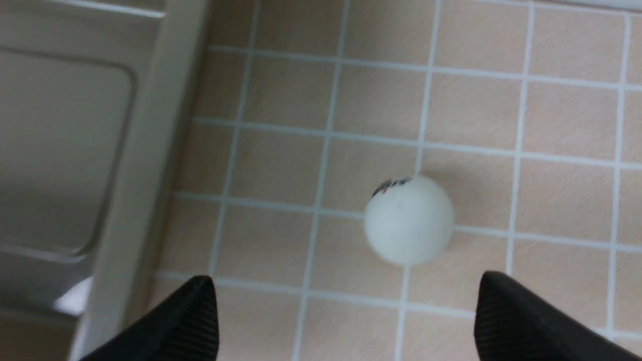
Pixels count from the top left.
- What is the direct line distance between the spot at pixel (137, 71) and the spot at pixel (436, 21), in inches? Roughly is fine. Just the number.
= 6
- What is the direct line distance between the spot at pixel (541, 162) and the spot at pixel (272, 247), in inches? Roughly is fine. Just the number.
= 5
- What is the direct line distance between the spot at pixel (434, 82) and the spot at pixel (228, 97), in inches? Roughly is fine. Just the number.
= 4
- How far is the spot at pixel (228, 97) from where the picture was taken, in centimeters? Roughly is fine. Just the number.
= 23
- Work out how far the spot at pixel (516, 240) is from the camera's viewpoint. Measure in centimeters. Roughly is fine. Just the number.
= 22
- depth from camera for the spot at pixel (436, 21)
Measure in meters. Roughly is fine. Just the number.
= 0.24
